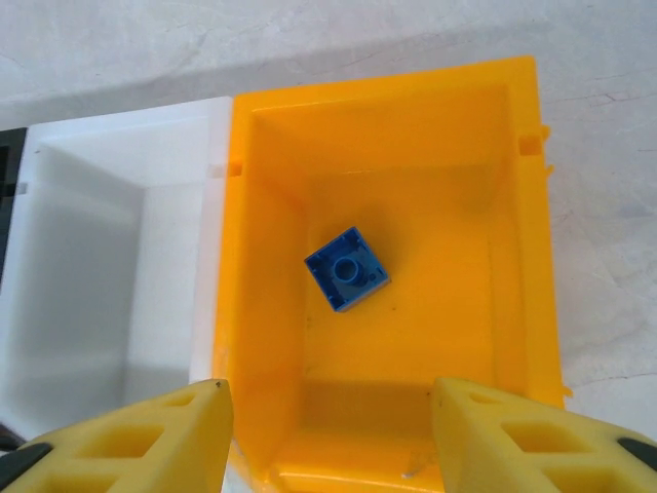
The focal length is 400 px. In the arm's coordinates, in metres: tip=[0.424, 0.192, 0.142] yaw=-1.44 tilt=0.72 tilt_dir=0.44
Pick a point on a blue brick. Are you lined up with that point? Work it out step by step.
Blue brick: at (347, 269)
Spot straight below the gripper: (392, 365)
Gap right in the picture ≈ -0.018 m
Gap up in the picture ≈ 0.049 m
Picture right, in the arm's axes = (cos(yaw), sin(yaw)) = (cos(-1.44), sin(-1.44)) = (0.130, -0.991)
Picture up, in the arm's axes = (-sin(yaw), cos(yaw)) = (0.991, 0.130)
Move = gap right × picture right + gap up × picture up = -0.018 × (0.130, -0.991) + 0.049 × (0.991, 0.130) = (0.046, 0.024) m
Goal = tip + move = (0.424, 0.192) + (0.046, 0.024) = (0.470, 0.216) m
Distance to move = √(0.046² + 0.024²) = 0.052 m
Lined up (within 0.02 m)? 0.052 ≥ 0.02, so no
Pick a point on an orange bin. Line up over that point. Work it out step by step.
Orange bin: at (533, 204)
Spot straight below the gripper: (392, 365)
Gap right in the picture ≈ 0.059 m
Gap up in the picture ≈ 0.057 m
Picture right, in the arm's axes = (cos(yaw), sin(yaw)) = (cos(-1.44), sin(-1.44)) = (0.130, -0.991)
Picture up, in the arm's axes = (-sin(yaw), cos(yaw)) = (0.991, 0.130)
Move = gap right × picture right + gap up × picture up = 0.059 × (0.130, -0.991) + 0.057 × (0.991, 0.130) = (0.064, -0.051) m
Goal = tip + move = (0.424, 0.192) + (0.064, -0.051) = (0.488, 0.141) m
Distance to move = √(0.064² + (-0.051)²) = 0.082 m
Lined up before the move (within 0.02 m)? 0.082 ≥ 0.02, so no
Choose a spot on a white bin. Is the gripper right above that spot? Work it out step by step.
White bin: at (103, 256)
Spot straight below the gripper: (392, 365)
Gap right in the picture ≈ -0.161 m
Gap up in the picture ≈ 0.063 m
Picture right, in the arm's axes = (cos(yaw), sin(yaw)) = (cos(-1.44), sin(-1.44)) = (0.130, -0.991)
Picture up, in the arm's axes = (-sin(yaw), cos(yaw)) = (0.991, 0.130)
Move = gap right × picture right + gap up × picture up = -0.161 × (0.130, -0.991) + 0.063 × (0.991, 0.130) = (0.042, 0.168) m
Goal = tip + move = (0.424, 0.192) + (0.042, 0.168) = (0.466, 0.360) m
Distance to move = √(0.042² + 0.168²) = 0.173 m
Lined up (within 0.02 m)? 0.173 ≥ 0.02, so no
